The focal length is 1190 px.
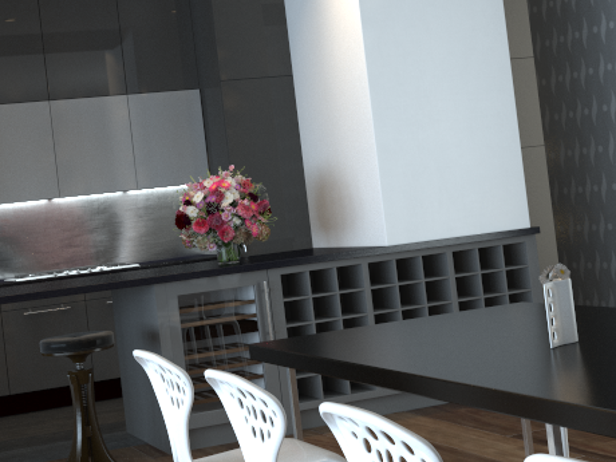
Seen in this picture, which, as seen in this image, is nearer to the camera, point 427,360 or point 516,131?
point 427,360

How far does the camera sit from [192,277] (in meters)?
6.18

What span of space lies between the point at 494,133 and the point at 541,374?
4.01 m

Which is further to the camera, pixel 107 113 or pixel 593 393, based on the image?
pixel 107 113

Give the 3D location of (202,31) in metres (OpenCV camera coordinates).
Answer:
(-0.79, -1.51, 8.90)

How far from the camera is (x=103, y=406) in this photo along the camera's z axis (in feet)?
26.4

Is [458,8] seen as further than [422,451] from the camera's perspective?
Yes

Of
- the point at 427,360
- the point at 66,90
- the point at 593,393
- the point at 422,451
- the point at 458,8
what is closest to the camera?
the point at 422,451

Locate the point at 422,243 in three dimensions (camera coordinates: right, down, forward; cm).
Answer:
(63, 6, 674)

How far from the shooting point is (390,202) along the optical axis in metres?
6.68

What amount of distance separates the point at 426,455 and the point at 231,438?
14.0ft

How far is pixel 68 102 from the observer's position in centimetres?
863

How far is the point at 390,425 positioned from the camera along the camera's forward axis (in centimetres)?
219

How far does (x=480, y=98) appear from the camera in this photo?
6932 millimetres

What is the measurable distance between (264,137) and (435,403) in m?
2.76

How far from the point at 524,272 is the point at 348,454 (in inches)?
188

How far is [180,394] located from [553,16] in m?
5.23

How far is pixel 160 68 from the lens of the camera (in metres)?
8.93

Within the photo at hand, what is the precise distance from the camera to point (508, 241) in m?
7.03

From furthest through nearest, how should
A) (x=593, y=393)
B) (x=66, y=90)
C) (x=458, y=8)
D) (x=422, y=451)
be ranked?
(x=66, y=90), (x=458, y=8), (x=593, y=393), (x=422, y=451)

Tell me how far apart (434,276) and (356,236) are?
1.63 feet

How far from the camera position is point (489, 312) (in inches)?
183

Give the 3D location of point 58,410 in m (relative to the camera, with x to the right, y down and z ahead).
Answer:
(-1.71, 1.23, 8.07)
